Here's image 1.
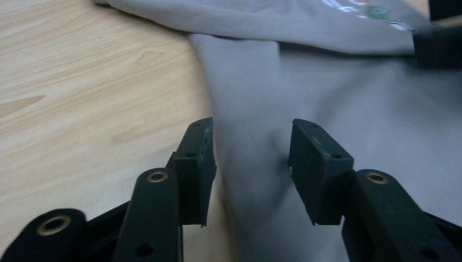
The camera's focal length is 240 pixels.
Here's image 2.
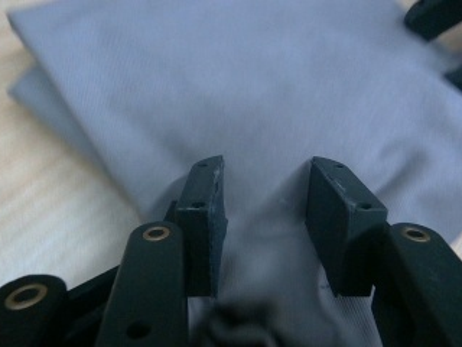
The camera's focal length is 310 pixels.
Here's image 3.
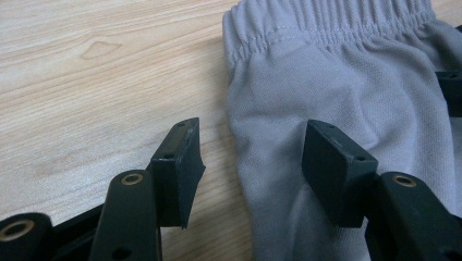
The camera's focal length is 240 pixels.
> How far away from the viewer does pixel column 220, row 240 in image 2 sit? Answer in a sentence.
It's about 90 mm away.
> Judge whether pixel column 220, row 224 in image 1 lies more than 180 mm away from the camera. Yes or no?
No.
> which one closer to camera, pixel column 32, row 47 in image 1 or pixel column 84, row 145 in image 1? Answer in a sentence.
Pretty sure it's pixel column 84, row 145 in image 1.
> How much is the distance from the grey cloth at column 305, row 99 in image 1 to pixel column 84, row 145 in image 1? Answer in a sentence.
That's roughly 132 mm.
